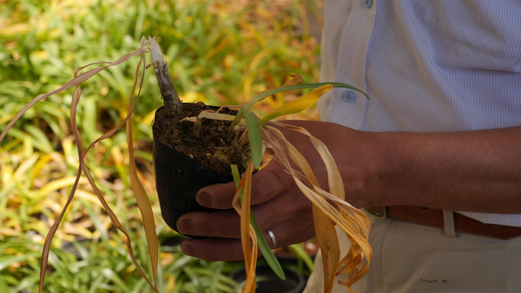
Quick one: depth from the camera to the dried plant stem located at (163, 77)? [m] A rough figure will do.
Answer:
Maybe 0.39 m.
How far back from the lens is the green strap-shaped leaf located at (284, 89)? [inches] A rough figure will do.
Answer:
The green strap-shaped leaf located at (284, 89) sits about 15 in away.
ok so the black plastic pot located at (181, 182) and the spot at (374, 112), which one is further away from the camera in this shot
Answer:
Looks like the spot at (374, 112).
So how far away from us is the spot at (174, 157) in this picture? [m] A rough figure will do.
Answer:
I'd say 0.38 m.
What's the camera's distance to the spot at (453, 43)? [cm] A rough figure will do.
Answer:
It's roughly 44 cm from the lens.
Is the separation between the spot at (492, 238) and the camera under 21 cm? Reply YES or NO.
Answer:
NO
